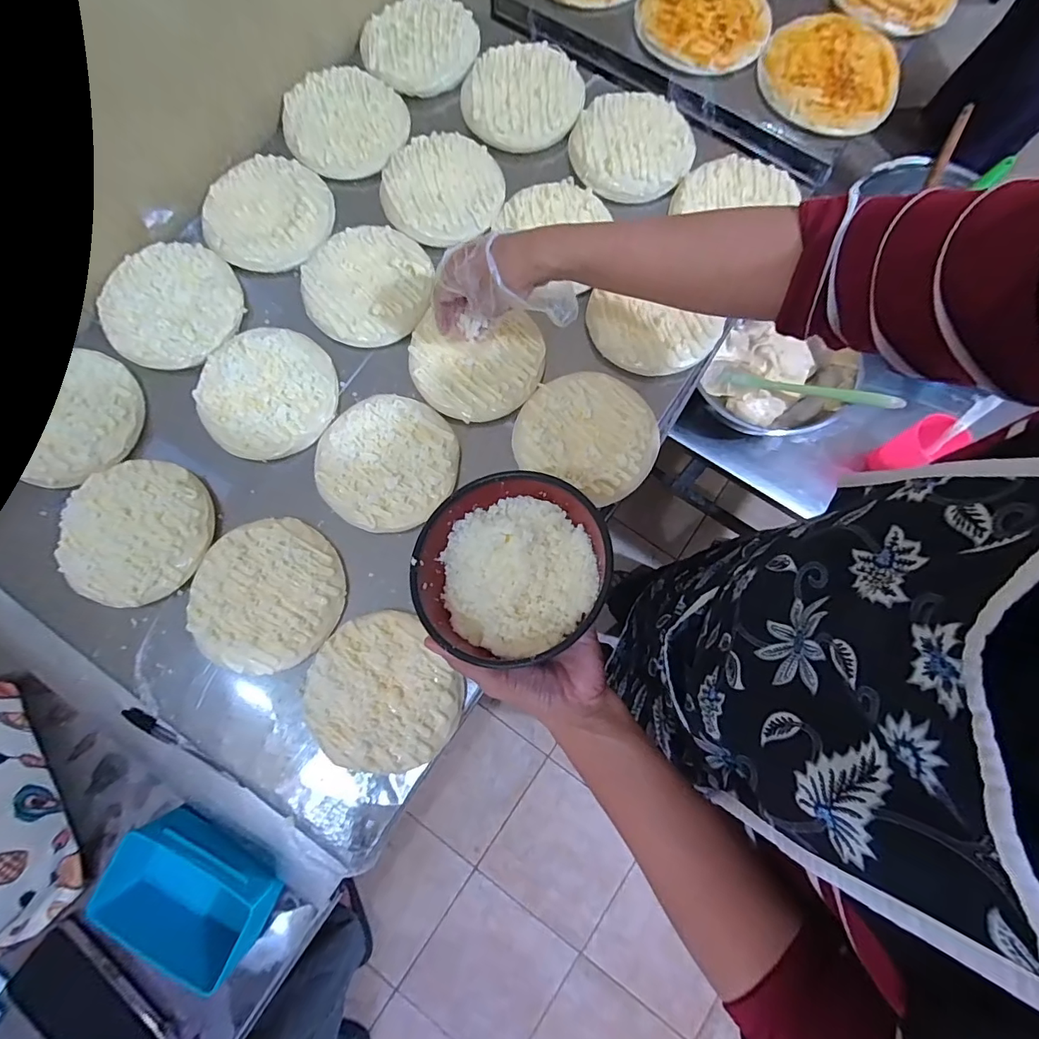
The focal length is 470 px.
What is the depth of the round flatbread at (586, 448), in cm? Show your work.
Edge pixels: (521, 407), (650, 471)
True span ≈ 14.9 cm
Span in pixels = √((650 − 521)² + (471 − 407)²) = 144 px
Depth = focal length × true span / span in pixels = 470 × 14.9 / 144 = 48.6 cm
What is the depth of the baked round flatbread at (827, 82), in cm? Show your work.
Edge pixels: (757, 75), (900, 75)
True span ≈ 20.7 cm
Span in pixels = 900 − 757 = 143 px
Depth = focal length × true span / span in pixels = 470 × 20.7 / 143 = 68.0 cm
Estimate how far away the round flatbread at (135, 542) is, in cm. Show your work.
Edge pixels: (58, 531), (215, 531)
True span ≈ 15.7 cm
Span in pixels = 215 − 58 = 157 px
Depth = focal length × true span / span in pixels = 470 × 15.7 / 157 = 47.0 cm
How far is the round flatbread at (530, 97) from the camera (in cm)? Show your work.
Edge pixels: (459, 97), (586, 97)
True span ≈ 15.7 cm
Span in pixels = 586 − 459 = 127 px
Depth = focal length × true span / span in pixels = 470 × 15.7 / 127 = 58.1 cm
